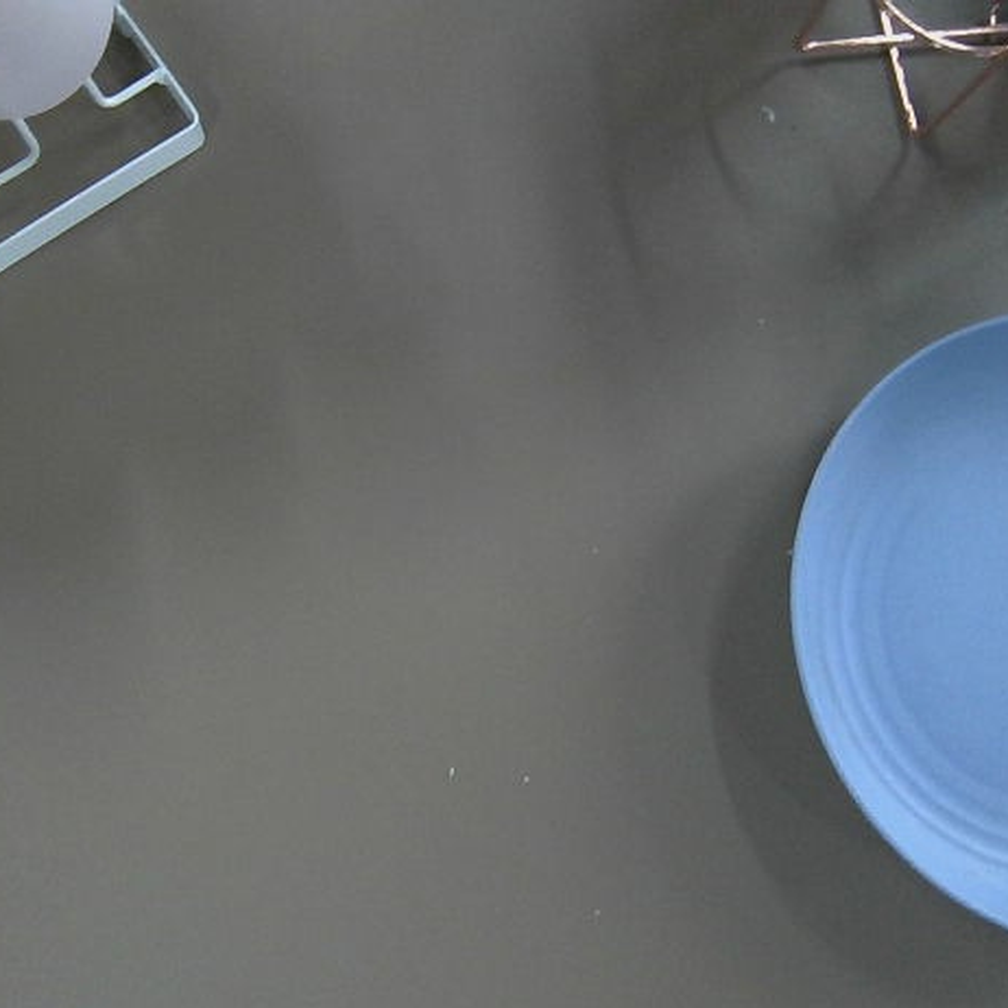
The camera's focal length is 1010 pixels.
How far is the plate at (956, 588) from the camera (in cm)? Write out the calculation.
Actual size: about 20.2 cm
Edge pixels: (957, 332), (957, 900)
Size in the image = 900 - 332 = 568 px
Distance = focal length * actual size / size in the image = 1010 * 20.2 / 568 = 35.9 cm
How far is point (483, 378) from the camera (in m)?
0.384
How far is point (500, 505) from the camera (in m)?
0.377
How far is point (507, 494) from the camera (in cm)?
37.7
